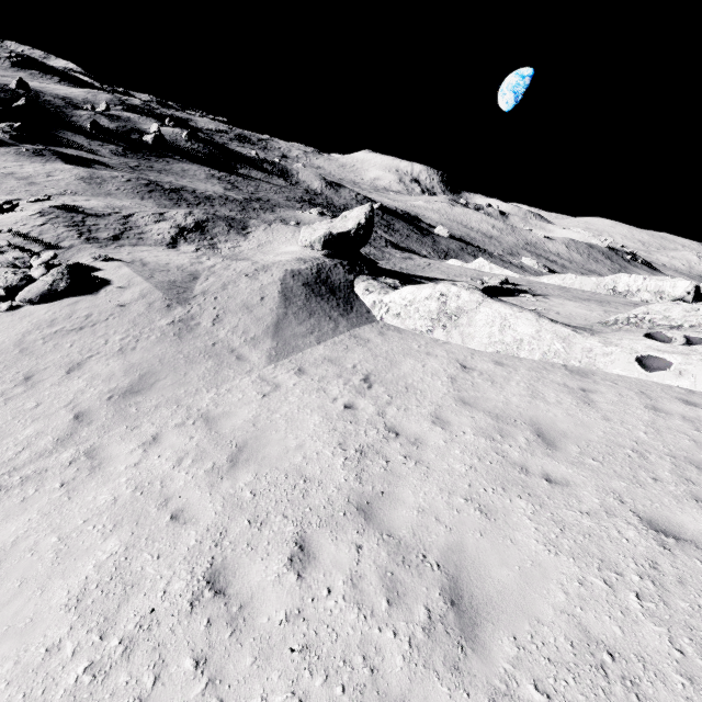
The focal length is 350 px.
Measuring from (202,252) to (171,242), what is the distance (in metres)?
2.66

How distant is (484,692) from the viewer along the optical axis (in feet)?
10.8

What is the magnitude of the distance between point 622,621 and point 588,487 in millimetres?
2168

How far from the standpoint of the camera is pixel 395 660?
11.7 feet

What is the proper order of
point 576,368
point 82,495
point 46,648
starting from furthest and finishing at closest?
point 576,368, point 82,495, point 46,648

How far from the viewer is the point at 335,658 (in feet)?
11.8

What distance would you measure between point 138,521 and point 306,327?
8264mm

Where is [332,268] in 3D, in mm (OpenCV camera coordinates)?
(-889, -4066, 17234)

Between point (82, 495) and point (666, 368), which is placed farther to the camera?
point (666, 368)

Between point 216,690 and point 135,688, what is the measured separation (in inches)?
31.6

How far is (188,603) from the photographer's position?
4148 mm

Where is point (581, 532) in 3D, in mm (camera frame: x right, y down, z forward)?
(3217, 2529, 4891)

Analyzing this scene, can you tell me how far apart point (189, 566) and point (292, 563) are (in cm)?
135

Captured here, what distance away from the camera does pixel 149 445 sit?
7.05 meters

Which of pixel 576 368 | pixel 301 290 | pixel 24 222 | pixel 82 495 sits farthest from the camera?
pixel 24 222

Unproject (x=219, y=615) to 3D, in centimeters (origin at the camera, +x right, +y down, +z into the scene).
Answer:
(-150, 303, 401)

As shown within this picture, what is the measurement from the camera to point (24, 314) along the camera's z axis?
1148cm

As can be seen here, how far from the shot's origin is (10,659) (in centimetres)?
368

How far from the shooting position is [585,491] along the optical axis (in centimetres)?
559

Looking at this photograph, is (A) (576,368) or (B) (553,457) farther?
(A) (576,368)

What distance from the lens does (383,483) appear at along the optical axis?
5.95 m

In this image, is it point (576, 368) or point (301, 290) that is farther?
point (301, 290)

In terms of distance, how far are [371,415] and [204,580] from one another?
14.7 feet
